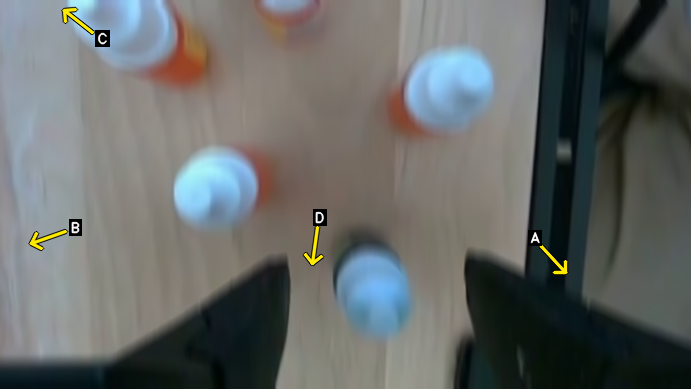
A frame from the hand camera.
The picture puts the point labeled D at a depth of 12.9 cm.
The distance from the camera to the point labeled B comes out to 12.2 cm.
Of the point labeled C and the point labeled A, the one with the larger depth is the point labeled A.
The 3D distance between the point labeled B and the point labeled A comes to 16.7 cm.
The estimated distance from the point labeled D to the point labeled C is 10.2 cm.
